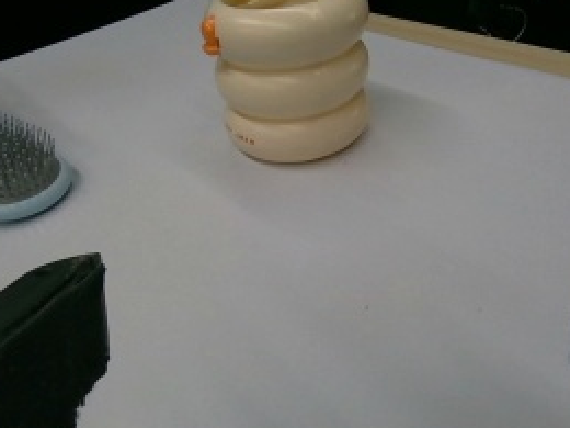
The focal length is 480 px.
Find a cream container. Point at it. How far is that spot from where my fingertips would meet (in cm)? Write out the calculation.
Where the fingertips would meet: pixel (328, 260), depth ≈ 11.2 cm
Cream container: pixel (283, 25), depth ≈ 26.2 cm
Ahead = object depth - fingertip depth = 26.2 - 11.2 = 15.0 cm
Right of the fingertips ≈ -1.3 cm
Down from the fingertips ≈ -12.1 cm
Straight-line distance = sqrt(ahead^2 + right^2 + down^2) = sqrt(15.0^2 + (-1.3)^2 + (-12.1)^2) = 19.3 cm
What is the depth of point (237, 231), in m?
0.28
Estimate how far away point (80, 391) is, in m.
0.08
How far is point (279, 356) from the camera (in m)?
0.21
